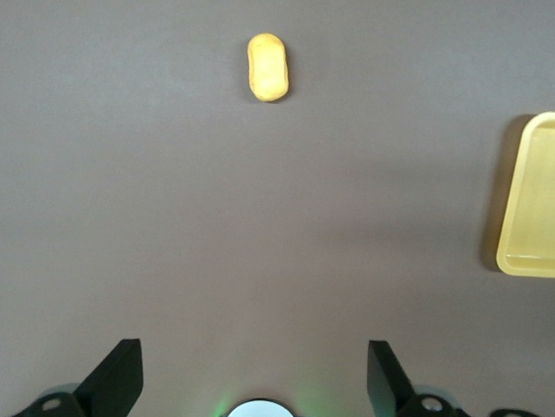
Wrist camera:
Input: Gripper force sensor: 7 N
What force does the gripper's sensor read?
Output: The gripper force sensor reads 7 N.
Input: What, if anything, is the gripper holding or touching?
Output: Nothing
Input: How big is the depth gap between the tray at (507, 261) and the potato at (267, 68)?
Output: 91 mm
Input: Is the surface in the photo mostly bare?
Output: Yes, most of the surface is bare.
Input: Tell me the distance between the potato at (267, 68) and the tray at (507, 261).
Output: 490 mm
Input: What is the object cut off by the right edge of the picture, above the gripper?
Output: A yellow tray
